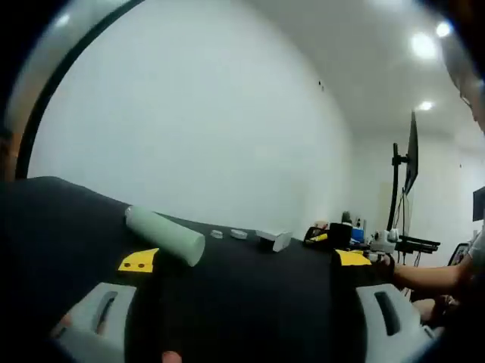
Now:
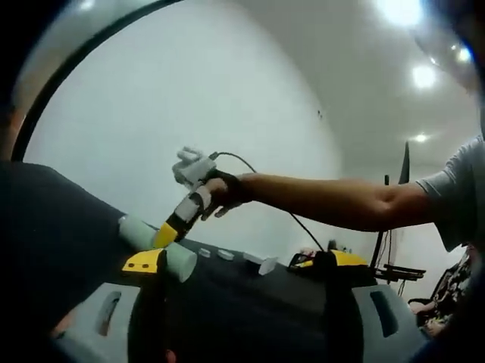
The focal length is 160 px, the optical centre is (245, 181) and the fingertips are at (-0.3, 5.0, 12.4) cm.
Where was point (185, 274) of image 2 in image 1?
[194, 258]
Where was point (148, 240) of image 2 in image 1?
[156, 227]
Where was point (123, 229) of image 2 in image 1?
[129, 220]
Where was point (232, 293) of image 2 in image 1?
[241, 280]
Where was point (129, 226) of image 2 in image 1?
[135, 217]
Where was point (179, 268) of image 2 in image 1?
[186, 253]
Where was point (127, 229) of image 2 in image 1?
[134, 220]
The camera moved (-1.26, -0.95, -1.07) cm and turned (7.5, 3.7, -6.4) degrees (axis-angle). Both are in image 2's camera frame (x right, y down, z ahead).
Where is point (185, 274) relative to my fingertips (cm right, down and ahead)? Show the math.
In image 1: (194, 258)
Lens distortion: too large to triangulate
Estimated depth ~ 21.2 cm
Right of the camera ~ -9.7 cm
Down from the camera ~ 14.8 cm
From the fingertips = (right, down, depth) - fingertips = (-9.7, 14.8, 21.2) - (-0.3, 5.0, 12.4) = (-9.4, 9.8, 8.8) cm
Between the fingers? no
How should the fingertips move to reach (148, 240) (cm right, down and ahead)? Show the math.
In image 1: (156, 227)
Lens distortion: too large to triangulate
Estimated depth ~ 21.8 cm
Right of the camera ~ -16.1 cm
Down from the camera ~ 9.7 cm
From the fingertips = (right, down, depth) - fingertips = (-16.1, 9.7, 21.8) - (-0.3, 5.0, 12.4) = (-15.8, 4.7, 9.4) cm
Between the fingers? no
